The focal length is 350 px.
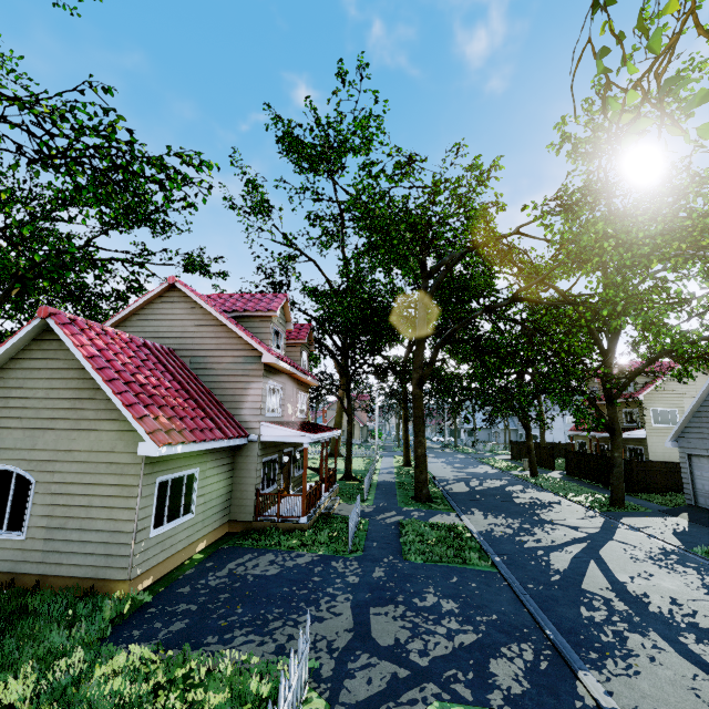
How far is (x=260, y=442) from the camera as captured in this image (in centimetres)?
1344

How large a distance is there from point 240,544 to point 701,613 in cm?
1206

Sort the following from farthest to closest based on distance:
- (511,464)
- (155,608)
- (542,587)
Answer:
(511,464), (542,587), (155,608)

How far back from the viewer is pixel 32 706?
184 inches

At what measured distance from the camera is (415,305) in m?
36.8

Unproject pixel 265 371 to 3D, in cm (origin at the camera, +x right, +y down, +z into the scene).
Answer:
(-349, 67, 1388)

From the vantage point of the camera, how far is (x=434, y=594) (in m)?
8.61

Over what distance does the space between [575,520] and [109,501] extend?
18063mm

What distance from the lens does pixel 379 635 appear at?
687 cm

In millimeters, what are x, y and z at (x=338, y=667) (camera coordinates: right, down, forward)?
(-269, 5249, 5945)

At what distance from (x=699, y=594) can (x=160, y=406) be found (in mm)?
14918

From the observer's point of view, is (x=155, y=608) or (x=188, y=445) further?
(x=188, y=445)

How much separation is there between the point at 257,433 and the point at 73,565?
616 centimetres

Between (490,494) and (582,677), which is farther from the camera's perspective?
(490,494)

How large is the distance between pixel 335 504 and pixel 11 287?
2496cm

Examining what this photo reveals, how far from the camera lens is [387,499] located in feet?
62.5

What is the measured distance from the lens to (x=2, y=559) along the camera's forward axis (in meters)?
8.26

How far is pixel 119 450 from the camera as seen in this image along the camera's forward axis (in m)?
8.47

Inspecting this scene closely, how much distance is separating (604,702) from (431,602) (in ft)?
11.4

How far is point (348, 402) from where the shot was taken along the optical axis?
25.5 meters

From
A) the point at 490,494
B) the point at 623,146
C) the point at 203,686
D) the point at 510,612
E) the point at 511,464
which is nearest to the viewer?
the point at 623,146

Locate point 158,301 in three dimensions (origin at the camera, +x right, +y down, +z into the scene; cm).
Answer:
(-809, -218, 1466)

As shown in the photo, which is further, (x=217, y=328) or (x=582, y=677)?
(x=217, y=328)
